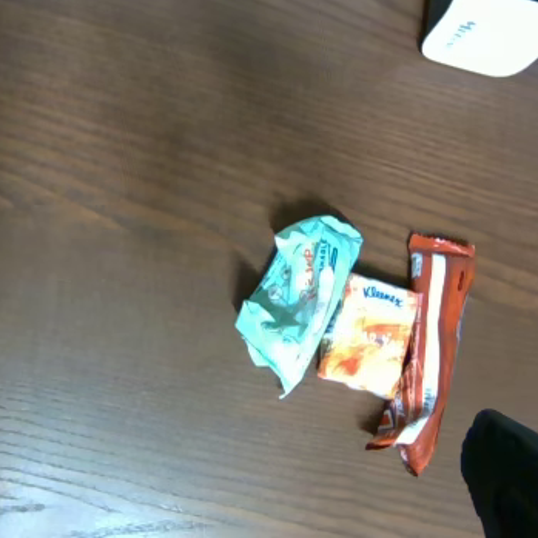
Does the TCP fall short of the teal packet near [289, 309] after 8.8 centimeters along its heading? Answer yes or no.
Yes.
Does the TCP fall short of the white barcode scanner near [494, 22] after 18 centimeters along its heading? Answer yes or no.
Yes.
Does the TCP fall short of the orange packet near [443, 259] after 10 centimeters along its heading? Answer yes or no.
Yes.
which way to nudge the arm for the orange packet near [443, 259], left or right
Right.
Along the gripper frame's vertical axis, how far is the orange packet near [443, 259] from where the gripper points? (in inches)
3.2 inches down.
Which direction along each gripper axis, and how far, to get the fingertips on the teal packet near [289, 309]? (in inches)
1.6 inches right; 3.7 inches down; 7.9 inches forward.
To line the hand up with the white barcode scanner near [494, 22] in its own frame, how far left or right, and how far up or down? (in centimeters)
18.8 centimeters right; 7.0 centimeters up.
